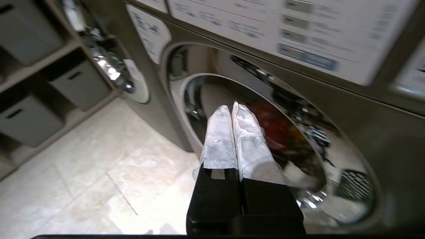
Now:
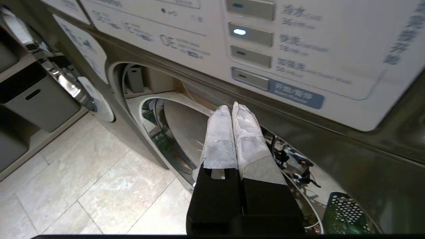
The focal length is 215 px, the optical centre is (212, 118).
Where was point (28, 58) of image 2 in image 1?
[74, 43]
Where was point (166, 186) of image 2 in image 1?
[187, 166]
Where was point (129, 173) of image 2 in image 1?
[154, 153]
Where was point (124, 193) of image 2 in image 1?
[148, 170]
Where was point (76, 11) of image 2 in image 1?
[157, 3]
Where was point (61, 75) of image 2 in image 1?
[103, 59]
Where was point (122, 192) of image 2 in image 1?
[147, 168]
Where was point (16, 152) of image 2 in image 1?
[55, 126]
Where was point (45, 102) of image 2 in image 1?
[83, 83]
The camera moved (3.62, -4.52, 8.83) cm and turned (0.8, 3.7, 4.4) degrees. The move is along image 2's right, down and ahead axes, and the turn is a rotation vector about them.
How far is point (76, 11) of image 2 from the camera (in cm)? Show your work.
Match in image 1: (157, 3)
Lens distortion: small
With the camera's turn undone = (157, 3) rotated by (-0.8, -3.7, -4.4) degrees = (134, 10)
Disparity in x = 134 − 76 = 58 px
Pixels from centre = 134 − 212 = -78 px
Depth = (focal length × move right − pixels from centre × move ahead) / disparity = (215 × 3.62 − (-78) × 8.83) / 58 = (778.3 − (-688.74)) / 58 = 1467.04 / 58 = 25.3 cm
